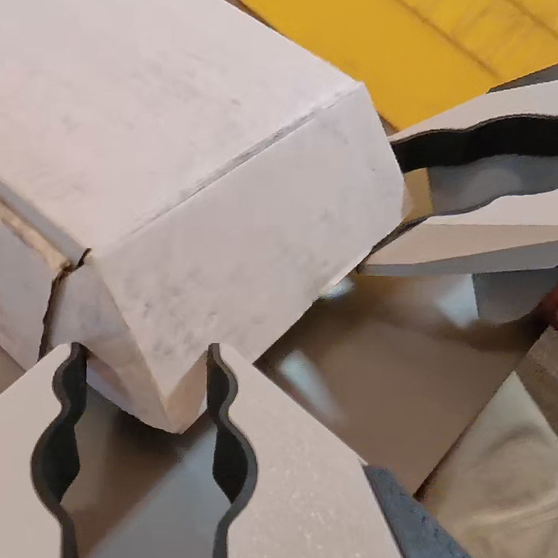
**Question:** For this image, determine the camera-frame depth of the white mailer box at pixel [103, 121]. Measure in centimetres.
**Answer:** 16.2 cm.

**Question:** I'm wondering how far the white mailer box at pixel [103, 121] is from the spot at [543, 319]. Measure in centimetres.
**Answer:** Somewhere around 23.7 cm.

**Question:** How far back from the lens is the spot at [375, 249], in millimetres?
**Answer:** It's about 227 mm away.

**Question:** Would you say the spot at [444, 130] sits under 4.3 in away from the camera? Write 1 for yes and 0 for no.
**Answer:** 0

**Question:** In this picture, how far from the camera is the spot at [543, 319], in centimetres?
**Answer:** Estimated at 30.8 cm.

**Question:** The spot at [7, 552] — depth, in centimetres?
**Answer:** Its depth is about 6.5 cm.

